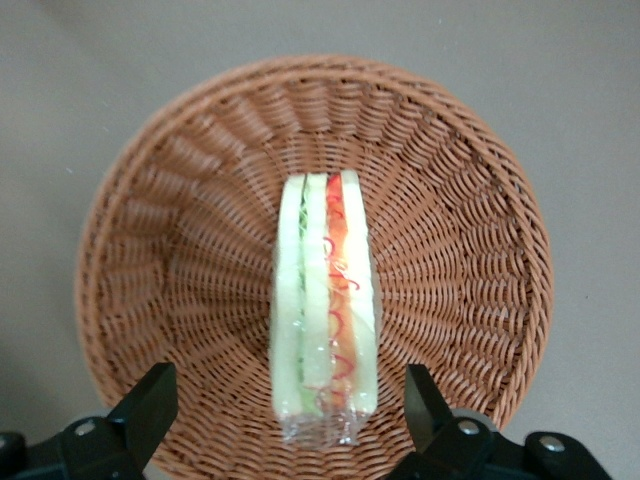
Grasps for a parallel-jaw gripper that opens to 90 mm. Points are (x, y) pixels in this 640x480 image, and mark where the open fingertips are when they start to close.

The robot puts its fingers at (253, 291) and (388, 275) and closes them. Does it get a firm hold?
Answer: Yes

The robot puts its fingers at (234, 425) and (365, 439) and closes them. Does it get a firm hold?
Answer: No

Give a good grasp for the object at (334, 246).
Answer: [[249, 296], [398, 291]]

